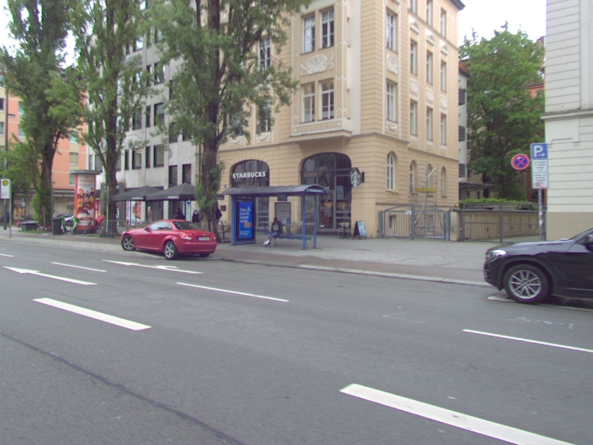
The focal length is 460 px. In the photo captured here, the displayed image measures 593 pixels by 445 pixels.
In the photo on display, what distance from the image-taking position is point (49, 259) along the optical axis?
577 inches

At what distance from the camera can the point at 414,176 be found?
1267 inches

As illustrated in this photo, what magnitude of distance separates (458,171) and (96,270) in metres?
32.6

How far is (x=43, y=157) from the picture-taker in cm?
3182

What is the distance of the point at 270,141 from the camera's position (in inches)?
1162

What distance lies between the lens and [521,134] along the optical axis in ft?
171

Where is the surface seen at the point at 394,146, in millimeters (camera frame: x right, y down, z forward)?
(5523, -4186, 26898)

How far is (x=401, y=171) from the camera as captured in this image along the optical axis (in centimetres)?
2762

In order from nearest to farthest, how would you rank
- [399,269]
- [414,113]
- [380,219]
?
[399,269] < [380,219] < [414,113]

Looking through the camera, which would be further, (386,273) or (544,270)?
(386,273)

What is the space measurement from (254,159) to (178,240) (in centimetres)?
1588

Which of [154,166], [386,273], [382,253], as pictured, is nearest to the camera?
[386,273]

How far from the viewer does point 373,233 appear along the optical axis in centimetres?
2517

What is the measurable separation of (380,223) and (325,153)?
5.14m

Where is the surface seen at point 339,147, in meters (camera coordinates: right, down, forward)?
(2.37, -4.12, 26.31)

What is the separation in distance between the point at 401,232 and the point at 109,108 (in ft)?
57.9

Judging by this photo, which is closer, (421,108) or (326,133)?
(326,133)

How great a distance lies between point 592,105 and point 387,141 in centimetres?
942

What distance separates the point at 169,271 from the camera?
39.3 feet

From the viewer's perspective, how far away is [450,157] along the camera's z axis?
37.2m

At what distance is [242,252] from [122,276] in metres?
8.04

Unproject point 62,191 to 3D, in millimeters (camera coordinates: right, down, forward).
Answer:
(-31828, -4075, 60188)
